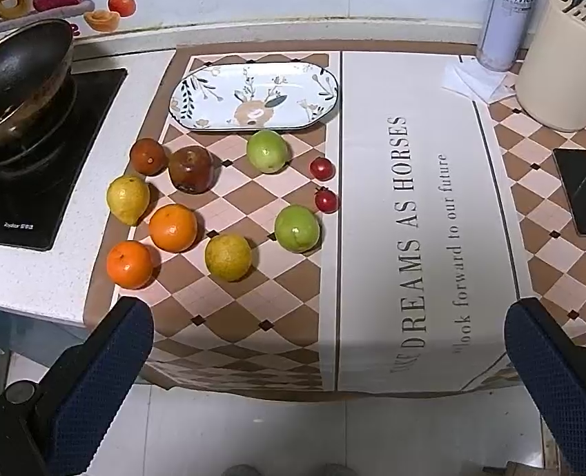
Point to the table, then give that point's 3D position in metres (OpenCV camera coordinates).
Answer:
[414, 235], at (0.156, -0.001, 0.537)

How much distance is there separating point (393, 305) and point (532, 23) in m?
0.61

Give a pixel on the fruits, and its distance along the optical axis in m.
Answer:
(174,229), 0.527 m

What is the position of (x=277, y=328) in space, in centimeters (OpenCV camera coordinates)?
(-1.9, 10.6, 49.4)

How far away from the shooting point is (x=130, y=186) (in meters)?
0.55

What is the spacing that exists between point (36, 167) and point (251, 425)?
89.9 centimetres

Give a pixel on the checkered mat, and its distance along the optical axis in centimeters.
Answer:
(255, 303), 51.2 centimeters

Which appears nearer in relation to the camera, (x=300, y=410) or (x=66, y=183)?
(x=66, y=183)

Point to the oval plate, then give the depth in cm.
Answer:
(192, 114), 66.6 cm

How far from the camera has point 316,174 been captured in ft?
1.91

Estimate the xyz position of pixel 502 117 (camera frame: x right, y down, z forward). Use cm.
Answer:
(34.3, -19.1, 62.1)

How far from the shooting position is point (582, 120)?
56.4cm

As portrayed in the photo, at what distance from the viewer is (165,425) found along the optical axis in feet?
3.88

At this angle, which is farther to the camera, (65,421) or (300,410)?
(300,410)

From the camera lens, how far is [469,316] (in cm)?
47.7

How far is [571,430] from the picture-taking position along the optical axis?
0.226ft

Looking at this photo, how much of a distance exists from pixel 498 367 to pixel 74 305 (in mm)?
600

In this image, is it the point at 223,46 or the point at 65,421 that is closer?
the point at 65,421

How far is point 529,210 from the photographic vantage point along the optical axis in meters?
0.53

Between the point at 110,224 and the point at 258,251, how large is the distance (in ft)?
0.75

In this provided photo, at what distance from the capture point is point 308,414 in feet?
3.83
